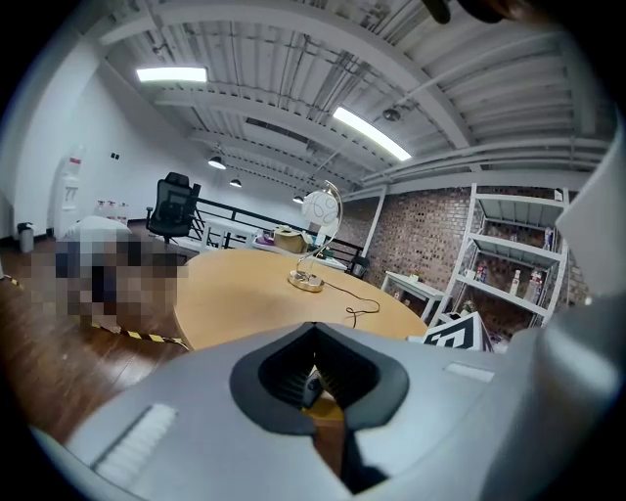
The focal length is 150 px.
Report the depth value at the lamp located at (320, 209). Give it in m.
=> 0.476 m.
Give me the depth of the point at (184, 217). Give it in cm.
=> 173.3 cm.
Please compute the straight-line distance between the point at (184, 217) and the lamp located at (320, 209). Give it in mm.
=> 2295 mm.
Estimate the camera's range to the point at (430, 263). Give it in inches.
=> 75.4 in.
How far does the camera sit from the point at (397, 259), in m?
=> 2.542 m.
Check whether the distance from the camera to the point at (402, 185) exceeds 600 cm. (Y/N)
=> N.
